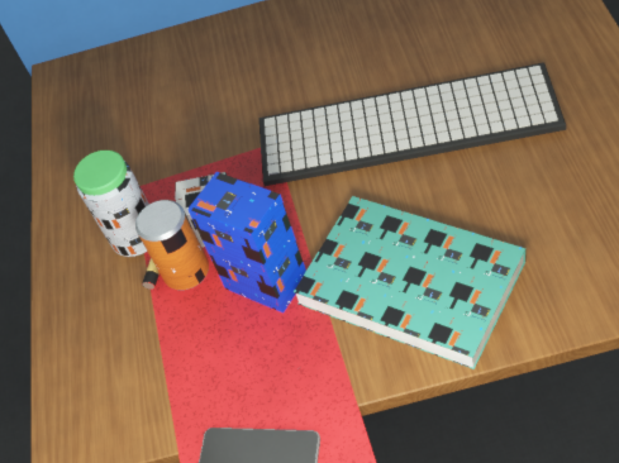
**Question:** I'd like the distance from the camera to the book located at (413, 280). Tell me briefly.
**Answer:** Its depth is about 117.8 cm.

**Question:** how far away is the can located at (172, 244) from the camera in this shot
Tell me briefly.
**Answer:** Approximately 119.2 cm.

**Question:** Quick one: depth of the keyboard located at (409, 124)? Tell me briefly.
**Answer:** Close to 135.4 cm.

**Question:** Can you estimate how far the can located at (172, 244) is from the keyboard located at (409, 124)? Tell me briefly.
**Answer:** I'd say 39.6 cm.

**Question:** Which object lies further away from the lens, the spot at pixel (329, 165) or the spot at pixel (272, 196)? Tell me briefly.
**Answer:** I think the spot at pixel (329, 165).

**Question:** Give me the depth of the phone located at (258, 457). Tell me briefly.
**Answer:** Close to 109.6 cm.

